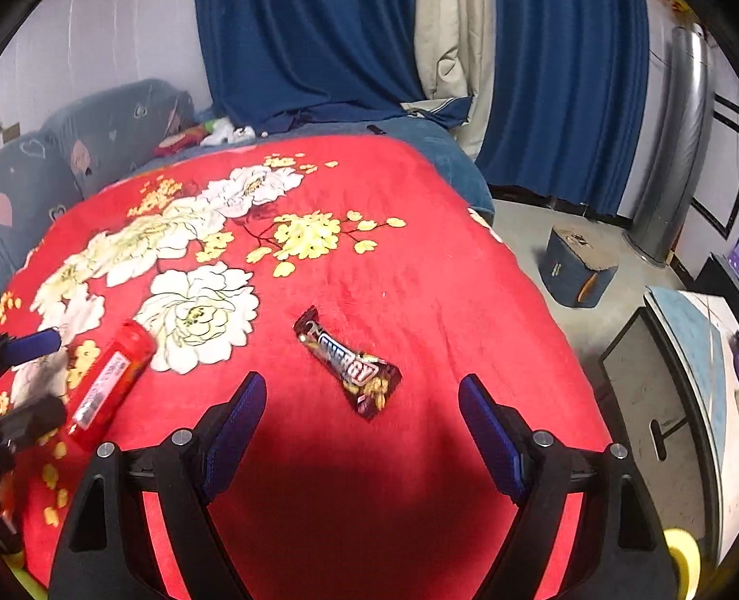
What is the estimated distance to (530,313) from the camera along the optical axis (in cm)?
19.3

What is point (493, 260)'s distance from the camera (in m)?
0.23

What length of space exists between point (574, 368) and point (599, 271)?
1000 millimetres

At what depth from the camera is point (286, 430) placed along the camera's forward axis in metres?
0.14

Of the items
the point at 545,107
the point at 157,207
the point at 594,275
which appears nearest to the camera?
the point at 157,207

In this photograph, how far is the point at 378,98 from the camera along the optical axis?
4.151 ft

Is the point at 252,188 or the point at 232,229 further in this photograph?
the point at 252,188

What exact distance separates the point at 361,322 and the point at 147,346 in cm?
14.8

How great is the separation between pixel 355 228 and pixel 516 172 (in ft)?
5.50

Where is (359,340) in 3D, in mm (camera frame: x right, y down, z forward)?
(-6, 25, 179)

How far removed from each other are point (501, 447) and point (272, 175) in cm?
40.2

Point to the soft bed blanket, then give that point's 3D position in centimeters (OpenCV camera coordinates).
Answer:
(413, 274), at (3.4, -2.0, 22.1)

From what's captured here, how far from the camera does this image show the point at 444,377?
0.16 metres

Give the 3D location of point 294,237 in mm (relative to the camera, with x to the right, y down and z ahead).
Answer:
(-68, -56, 256)

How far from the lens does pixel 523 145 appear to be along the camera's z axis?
53.40 inches

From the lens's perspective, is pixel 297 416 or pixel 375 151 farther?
pixel 375 151

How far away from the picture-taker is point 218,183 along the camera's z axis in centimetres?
35.5

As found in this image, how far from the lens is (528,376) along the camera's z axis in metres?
0.16
